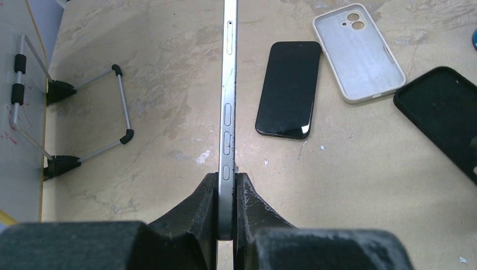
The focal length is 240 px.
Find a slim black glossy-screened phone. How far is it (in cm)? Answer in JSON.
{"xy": [288, 90], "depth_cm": 32.5}
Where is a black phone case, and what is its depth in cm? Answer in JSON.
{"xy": [436, 99], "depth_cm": 27.9}
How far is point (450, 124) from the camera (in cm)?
26.6
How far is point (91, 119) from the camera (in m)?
0.404
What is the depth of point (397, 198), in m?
0.254
